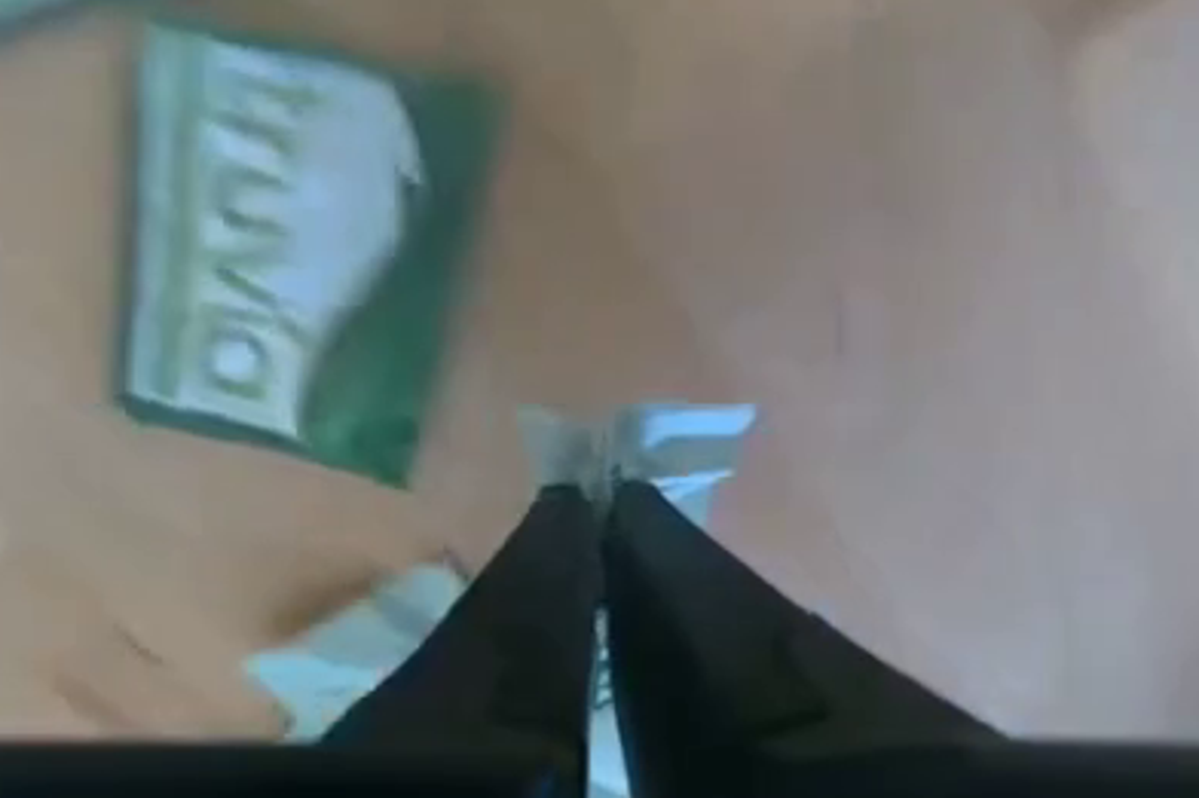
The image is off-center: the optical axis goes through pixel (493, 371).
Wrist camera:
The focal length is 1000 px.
Could you estimate the x, y, z coordinates of the green Truvia sachet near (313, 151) relative to the camera? I'd like them in centimeters, and the axes are x right, y down, z forward.
(-1.9, -2.3, 11.0)
